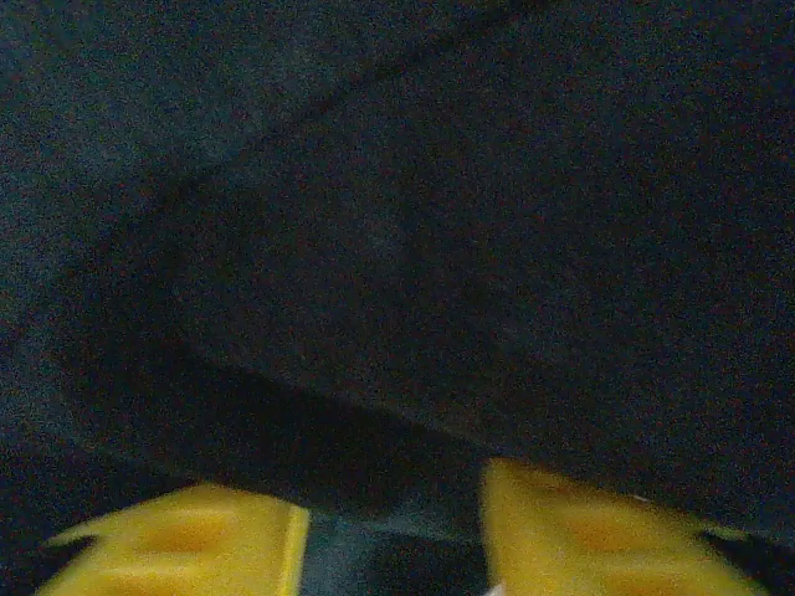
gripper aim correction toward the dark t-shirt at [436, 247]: 7 mm to the right, 46 mm up.
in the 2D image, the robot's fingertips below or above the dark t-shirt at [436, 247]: Below.
